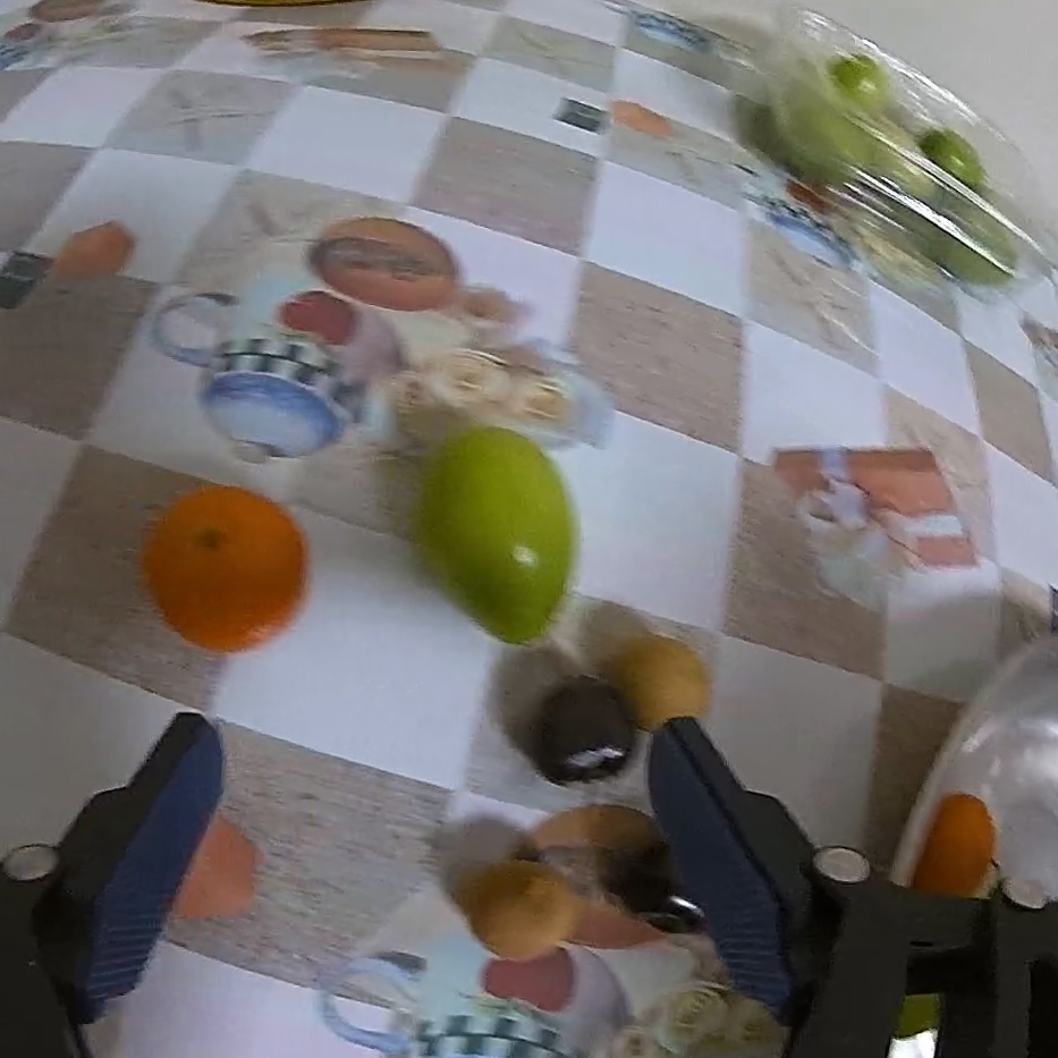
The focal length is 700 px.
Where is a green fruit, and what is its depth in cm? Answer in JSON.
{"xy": [494, 516], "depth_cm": 15.9}
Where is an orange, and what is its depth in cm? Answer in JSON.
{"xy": [223, 561], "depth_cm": 14.9}
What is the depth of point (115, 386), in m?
0.20
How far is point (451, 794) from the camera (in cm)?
16.7
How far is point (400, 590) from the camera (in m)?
0.18
